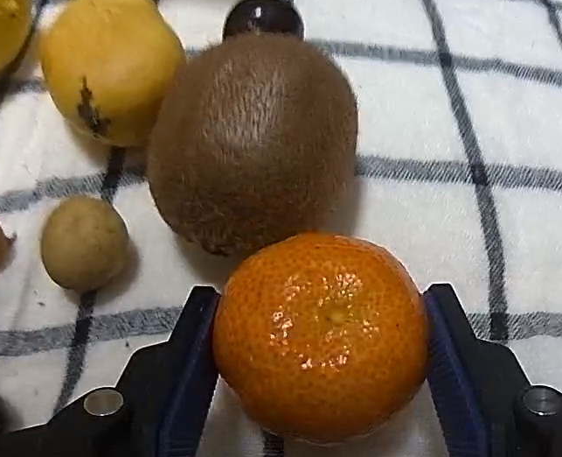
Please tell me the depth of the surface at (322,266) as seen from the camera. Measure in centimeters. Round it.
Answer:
10
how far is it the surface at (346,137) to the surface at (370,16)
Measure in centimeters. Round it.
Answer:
10
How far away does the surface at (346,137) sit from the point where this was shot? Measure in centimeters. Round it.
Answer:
14
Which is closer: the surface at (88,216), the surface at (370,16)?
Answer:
surface at (88,216)
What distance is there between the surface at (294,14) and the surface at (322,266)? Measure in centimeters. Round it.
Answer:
12
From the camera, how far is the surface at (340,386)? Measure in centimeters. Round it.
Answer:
9
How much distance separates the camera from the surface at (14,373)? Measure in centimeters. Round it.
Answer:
14
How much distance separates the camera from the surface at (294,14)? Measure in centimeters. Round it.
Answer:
18
